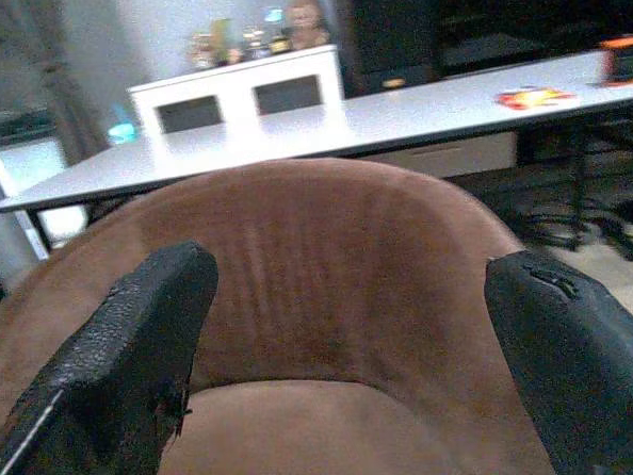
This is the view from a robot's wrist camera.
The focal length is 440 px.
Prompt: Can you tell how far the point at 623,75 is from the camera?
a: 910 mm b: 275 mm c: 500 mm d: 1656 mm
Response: a

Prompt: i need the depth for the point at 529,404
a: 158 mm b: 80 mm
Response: b

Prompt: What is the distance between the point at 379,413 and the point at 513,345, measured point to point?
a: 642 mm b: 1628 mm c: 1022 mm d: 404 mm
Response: a

